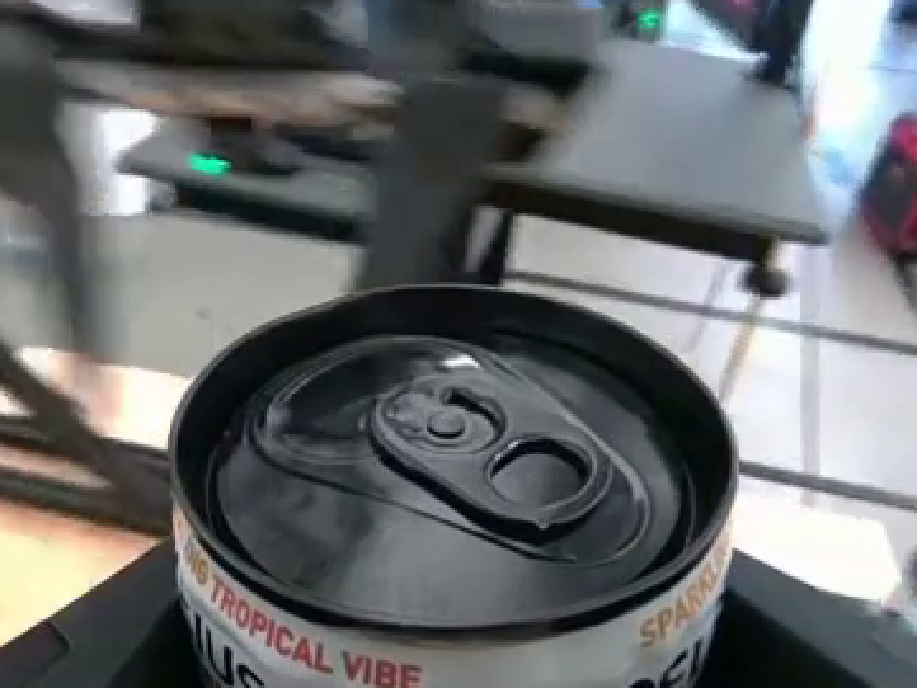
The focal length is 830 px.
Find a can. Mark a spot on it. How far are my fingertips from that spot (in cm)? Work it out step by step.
Where the fingertips would meet: at (451, 550), depth ≈ 10.9 cm
Can: at (448, 580), depth ≈ 7.2 cm
Ahead = object depth - fingertip depth = 7.2 - 10.9 = -3.7 cm
Right of the fingertips ≈ -0.4 cm
Down from the fingertips ≈ -0.4 cm
Total distance = √(ahead² + right² + down²) = √((-3.7)² + (-0.4)² + (-0.4)²) = 3.7 cm
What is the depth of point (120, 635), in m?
0.072
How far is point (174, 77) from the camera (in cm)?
19.9
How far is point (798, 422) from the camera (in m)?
2.208
